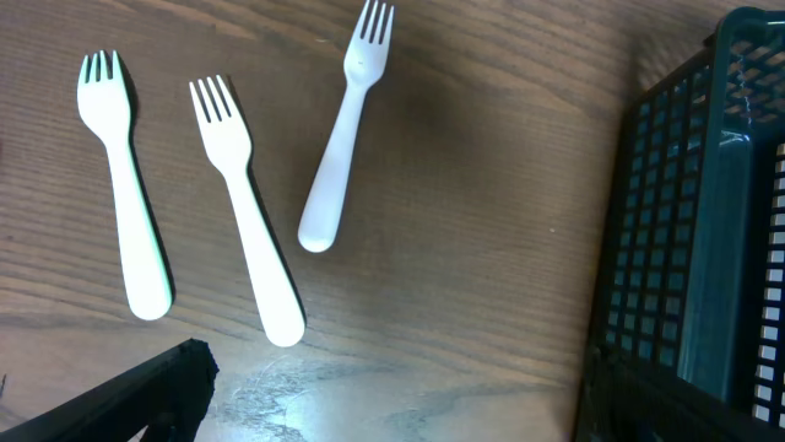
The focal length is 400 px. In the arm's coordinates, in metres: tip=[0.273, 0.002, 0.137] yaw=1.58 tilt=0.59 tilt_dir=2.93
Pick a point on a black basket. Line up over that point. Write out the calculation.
Black basket: at (688, 319)
Where the gripper would land: (357, 306)
Error right in the image: about 0.145 m
Error up in the image: about 0.001 m
Image right, in the arm's axes = (cos(yaw), sin(yaw)) = (cos(1.58), sin(1.58)) = (-0.009, 1.000)
Image up, in the arm's axes = (-sin(yaw), cos(yaw)) = (-1.000, -0.009)
Move = error right * image right + error up * image up = 0.145 * (-0.009, 1.000) + 0.001 * (-1.000, -0.009) = (-0.002, 0.145) m
Goal = tip + move = (0.273, 0.002) + (-0.002, 0.145) = (0.271, 0.147) m
Distance to move = sqrt((-0.002)^2 + 0.145^2) = 0.145 m
Already lined up (within 0.02 m)? 0.145 >= 0.02, so no
